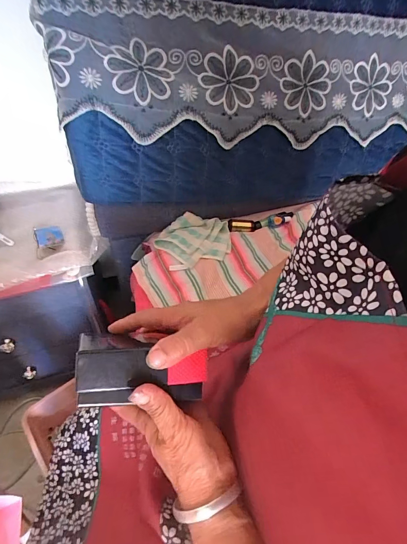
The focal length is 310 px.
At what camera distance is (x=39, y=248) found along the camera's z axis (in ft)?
2.382

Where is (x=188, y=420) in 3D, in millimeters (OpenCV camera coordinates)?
(-12, 119, 249)

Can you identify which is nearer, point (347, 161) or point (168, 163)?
point (168, 163)

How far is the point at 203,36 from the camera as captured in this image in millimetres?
515

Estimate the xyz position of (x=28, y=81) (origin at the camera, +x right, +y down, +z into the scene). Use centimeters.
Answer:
(-34.2, -37.2, 60.6)

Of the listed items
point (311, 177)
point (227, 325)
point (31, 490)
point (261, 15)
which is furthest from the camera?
point (31, 490)

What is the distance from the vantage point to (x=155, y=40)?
52.9cm

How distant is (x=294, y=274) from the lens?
0.795 feet

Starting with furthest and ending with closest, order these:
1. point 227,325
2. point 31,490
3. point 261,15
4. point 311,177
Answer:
point 31,490, point 311,177, point 261,15, point 227,325

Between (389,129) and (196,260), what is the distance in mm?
519

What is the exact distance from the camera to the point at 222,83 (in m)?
0.559

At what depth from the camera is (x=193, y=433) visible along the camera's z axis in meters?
0.244

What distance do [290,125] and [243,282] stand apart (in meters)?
0.326

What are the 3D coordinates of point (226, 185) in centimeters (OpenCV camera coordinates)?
(5.0, -18.5, 65.9)

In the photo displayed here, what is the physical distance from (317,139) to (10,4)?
23.37 inches

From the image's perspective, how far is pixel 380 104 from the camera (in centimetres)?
65.1

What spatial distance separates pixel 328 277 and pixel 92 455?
1.458 feet

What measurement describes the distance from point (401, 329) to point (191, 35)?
0.573 m

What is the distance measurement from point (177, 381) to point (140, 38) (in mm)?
556

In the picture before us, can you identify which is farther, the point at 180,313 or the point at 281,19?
the point at 281,19

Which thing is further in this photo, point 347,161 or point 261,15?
point 347,161

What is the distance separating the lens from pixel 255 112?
593 mm

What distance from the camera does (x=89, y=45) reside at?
1.676 feet
